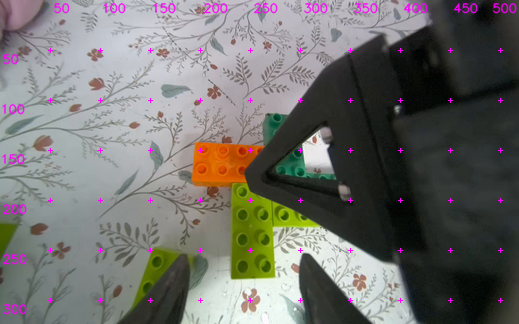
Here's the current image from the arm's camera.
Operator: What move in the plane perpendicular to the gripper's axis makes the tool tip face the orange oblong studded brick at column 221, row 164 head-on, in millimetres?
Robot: Left: 21 mm, up: 17 mm
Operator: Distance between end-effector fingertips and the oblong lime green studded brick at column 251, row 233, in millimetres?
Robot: 41 mm
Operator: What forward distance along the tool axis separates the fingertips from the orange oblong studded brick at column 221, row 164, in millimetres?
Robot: 72 mm
